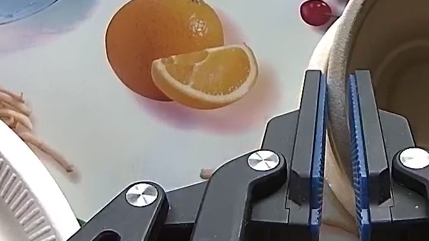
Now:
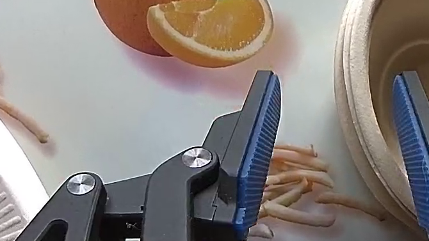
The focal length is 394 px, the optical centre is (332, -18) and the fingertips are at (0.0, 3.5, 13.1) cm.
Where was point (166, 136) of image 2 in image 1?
[171, 165]
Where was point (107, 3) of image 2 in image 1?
[118, 58]
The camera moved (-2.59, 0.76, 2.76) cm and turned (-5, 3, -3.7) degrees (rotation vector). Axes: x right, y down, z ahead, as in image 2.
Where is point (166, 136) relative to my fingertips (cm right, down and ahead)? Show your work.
In image 1: (171, 165)
Lens distortion: too large to triangulate
Depth by eye ~ 13.3 cm
Right of the camera ~ -6.4 cm
Down from the camera ~ 5.9 cm
Offset = (right, down, depth) - fingertips = (-6.4, 5.9, 13.3) - (0.0, 3.5, 13.1) = (-6.4, 2.4, 0.2) cm
Would closing now pinch that exact spot? no
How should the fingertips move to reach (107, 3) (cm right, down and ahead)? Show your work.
In image 1: (118, 58)
Lens distortion: too large to triangulate
Depth by eye ~ 14.4 cm
Right of the camera ~ -9.3 cm
Down from the camera ~ 0.9 cm
Offset = (right, down, depth) - fingertips = (-9.3, 0.9, 14.4) - (0.0, 3.5, 13.1) = (-9.3, -2.6, 1.3) cm
Would closing now pinch that exact spot? no
